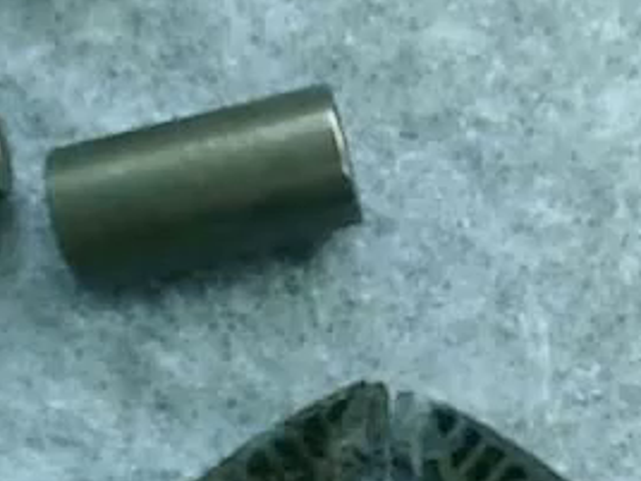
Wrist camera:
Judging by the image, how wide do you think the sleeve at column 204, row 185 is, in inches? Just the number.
0.7
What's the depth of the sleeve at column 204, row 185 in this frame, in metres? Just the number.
0.127
